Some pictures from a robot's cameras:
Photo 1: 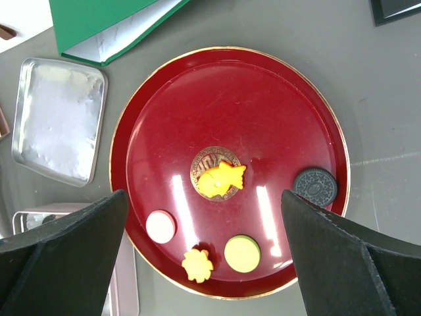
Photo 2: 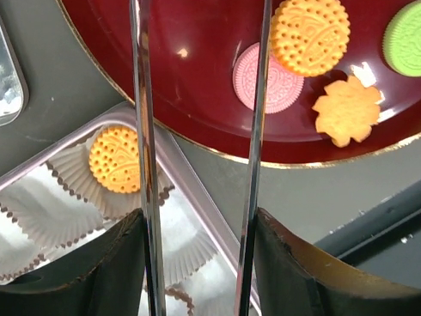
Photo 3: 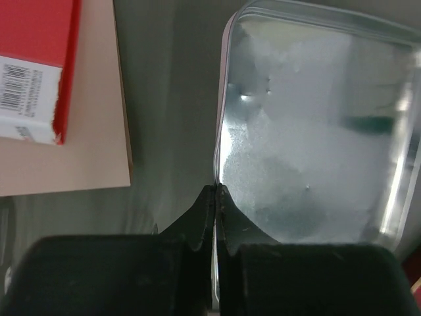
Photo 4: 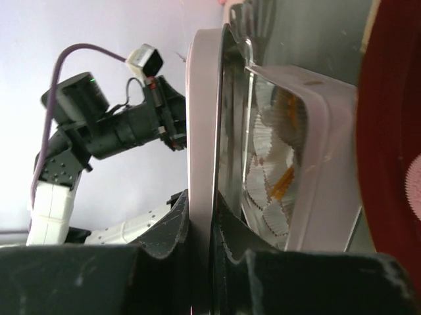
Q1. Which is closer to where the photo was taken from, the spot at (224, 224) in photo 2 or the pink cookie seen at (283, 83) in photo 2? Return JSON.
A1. {"estimate": "pink cookie seen at (283, 83) in photo 2"}

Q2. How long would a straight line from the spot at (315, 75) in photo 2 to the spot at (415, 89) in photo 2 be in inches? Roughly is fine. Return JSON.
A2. {"estimate_in": 3}

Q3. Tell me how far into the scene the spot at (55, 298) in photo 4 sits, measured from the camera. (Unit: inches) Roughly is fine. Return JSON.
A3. {"estimate_in": 1}

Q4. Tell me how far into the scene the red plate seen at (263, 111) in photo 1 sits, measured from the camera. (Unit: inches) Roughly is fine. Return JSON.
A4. {"estimate_in": 12}

